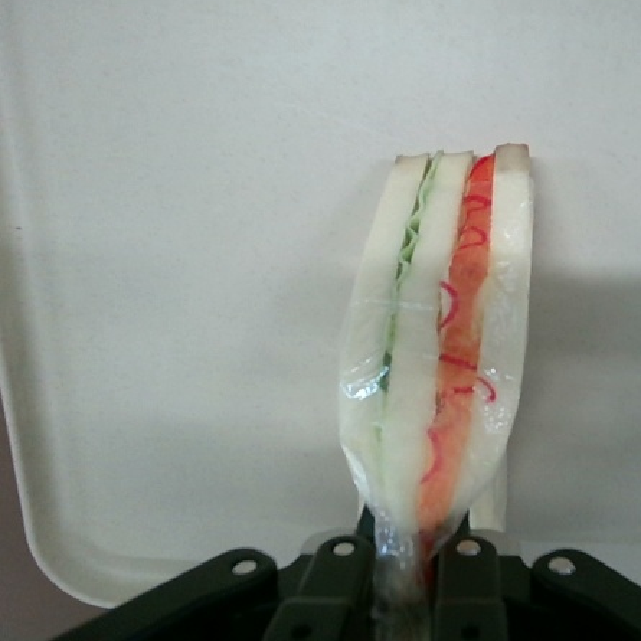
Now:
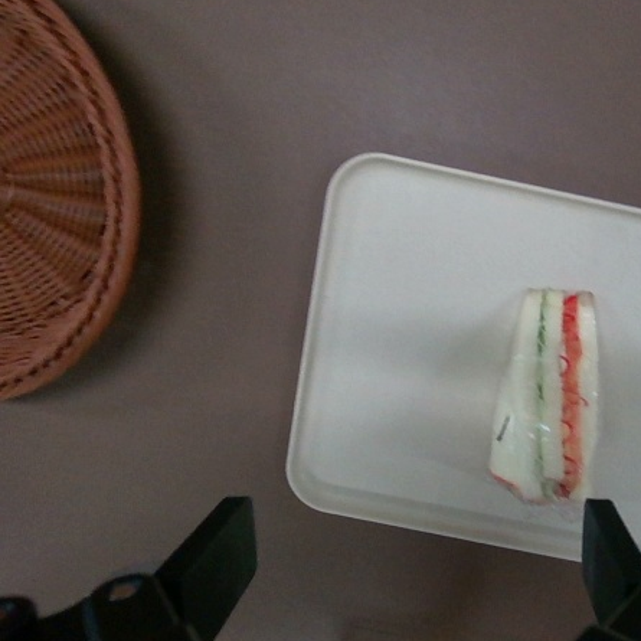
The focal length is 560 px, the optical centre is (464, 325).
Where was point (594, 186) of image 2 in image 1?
out of view
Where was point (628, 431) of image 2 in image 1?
[629, 402]
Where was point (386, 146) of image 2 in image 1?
out of view
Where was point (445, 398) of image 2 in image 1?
[280, 385]
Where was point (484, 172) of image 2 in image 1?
out of view
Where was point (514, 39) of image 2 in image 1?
out of view
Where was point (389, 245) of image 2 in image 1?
[104, 106]
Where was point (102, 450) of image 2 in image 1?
out of view
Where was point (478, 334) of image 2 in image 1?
[313, 257]
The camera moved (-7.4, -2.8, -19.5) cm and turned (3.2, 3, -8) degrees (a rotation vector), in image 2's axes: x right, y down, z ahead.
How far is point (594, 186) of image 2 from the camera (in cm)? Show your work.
In image 1: out of view, so can't triangulate
Estimated depth ~ 37.8 cm
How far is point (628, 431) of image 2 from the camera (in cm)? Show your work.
In image 1: (629, 402)
Lens distortion: small
With the camera's turn undone = (629, 402) rotated by (-3.2, -3, 8) degrees = (585, 453)
Parallax in x = 585 - 628 = -43 px
Pixels from centre = 585 - 464 = 121 px
Depth = (focal length * move right - pixels from centre * move ahead) / parallax = (560 * (-7.4) - 121 * (-19.5)) / (-43) = (-4144 - (-2359.5)) / (-43) = -1784.5 / (-43) = 41.5 cm
